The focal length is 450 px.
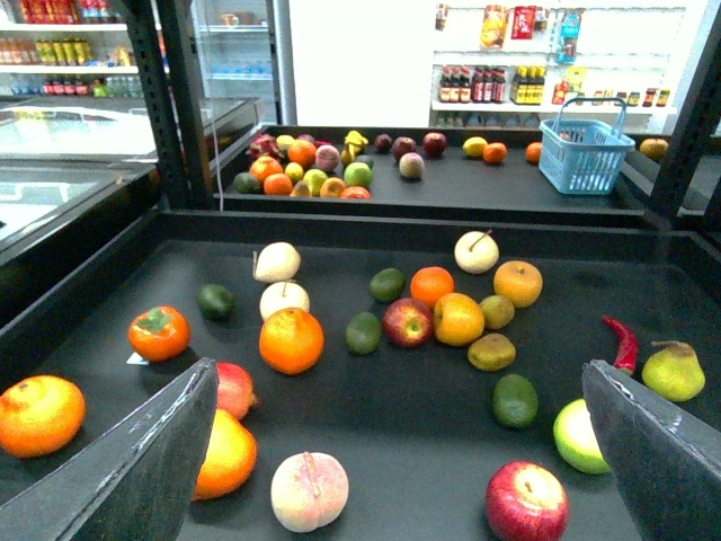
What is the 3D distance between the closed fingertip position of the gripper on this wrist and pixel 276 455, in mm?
542

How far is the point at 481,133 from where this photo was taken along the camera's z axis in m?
2.129

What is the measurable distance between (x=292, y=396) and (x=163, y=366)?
22.5 cm

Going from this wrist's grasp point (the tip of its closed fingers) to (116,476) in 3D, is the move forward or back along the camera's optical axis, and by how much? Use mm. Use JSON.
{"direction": "back", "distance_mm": 35}

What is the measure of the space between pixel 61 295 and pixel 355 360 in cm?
53.5

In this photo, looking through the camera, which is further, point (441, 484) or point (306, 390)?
point (306, 390)

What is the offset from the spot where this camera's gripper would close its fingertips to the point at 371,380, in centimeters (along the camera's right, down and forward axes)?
(0.8, 14.2, 60.6)

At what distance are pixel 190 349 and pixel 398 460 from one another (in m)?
0.402

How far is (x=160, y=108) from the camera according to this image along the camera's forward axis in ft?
3.312

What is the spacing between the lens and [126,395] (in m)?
0.671

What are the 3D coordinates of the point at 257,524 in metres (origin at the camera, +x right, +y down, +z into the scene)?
(-0.117, 0.281, 0.504)

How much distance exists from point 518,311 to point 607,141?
111.0 cm

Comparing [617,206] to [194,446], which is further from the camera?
[617,206]

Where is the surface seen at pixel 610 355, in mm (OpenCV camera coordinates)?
(430, 138, 770)

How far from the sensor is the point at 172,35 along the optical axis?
933 mm

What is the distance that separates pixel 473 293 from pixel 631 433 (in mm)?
889

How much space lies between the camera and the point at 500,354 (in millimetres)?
713

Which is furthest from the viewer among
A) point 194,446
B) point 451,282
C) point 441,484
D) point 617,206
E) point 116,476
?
point 617,206

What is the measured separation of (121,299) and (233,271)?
233 mm

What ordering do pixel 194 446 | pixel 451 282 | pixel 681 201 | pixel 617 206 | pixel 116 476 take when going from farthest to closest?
pixel 617 206 → pixel 681 201 → pixel 451 282 → pixel 194 446 → pixel 116 476

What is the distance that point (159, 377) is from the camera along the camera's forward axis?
27.77 inches

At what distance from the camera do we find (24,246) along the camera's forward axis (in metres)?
0.812

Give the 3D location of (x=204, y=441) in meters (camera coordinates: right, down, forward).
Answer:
(-0.033, 0.034, 0.093)

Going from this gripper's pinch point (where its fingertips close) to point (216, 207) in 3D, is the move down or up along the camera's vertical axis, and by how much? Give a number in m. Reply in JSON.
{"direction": "up", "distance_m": 0.207}

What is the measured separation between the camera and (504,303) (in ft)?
2.718

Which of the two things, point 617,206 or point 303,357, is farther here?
point 617,206

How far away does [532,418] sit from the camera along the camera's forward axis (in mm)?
618
